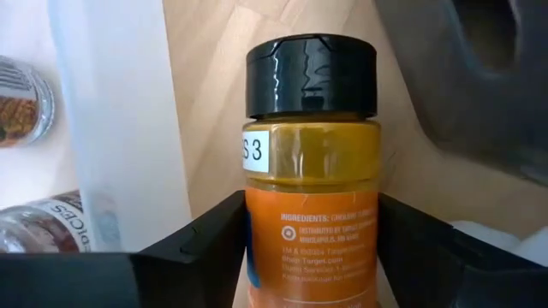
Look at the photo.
the black cap at <311, 69> how wide
Answer in millimetres. Number only.

21

How far does the black cap at <311, 69> extend at its longest? Answer in millimetres. Number only.

39

How far does the jar at <312, 133> lie from the point of view of this shot? Answer in millimetres. Number only.

76

